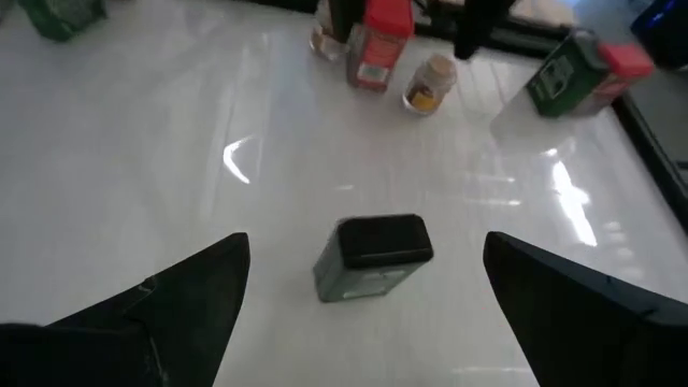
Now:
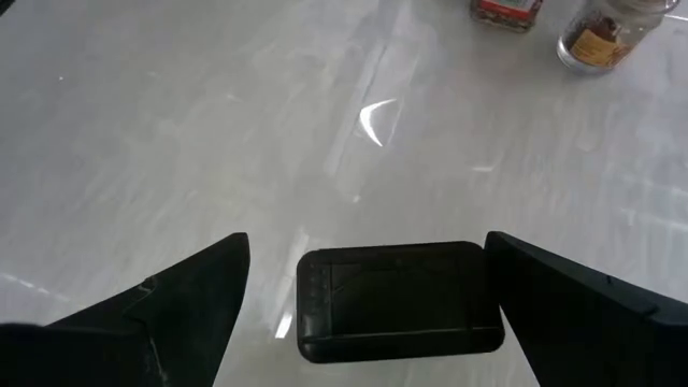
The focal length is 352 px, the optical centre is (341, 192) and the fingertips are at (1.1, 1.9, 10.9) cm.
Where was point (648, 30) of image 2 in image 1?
[445, 93]
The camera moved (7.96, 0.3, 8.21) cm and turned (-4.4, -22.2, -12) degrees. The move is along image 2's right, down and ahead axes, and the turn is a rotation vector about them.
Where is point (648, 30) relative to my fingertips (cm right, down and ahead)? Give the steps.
Match in image 1: (445, 93)
Lens distortion: small
With the camera's turn undone = (445, 93) rotated by (4.4, 22.2, 12) degrees = (657, 82)
Disparity in y = 82 - 30 = 52 px
Pixels from centre = 82 - 192 = -110 px
Depth = (focal length * move down - pixels from centre * move ahead) / disparity = (352 * 0.3 - (-110) * 8.21) / 52 = (105.6 - (-903.1)) / 52 = 1008.7 / 52 = 19.4 cm
Right of the camera ~ 17.2 cm
Down from the camera ~ -9.1 cm
Offset = (right, down, depth) - fingertips = (17.2, -9.1, 19.4) - (1.1, 1.9, 10.9) = (16.1, -11.0, 8.5) cm
If I closed now, would that point be between the fingertips? no
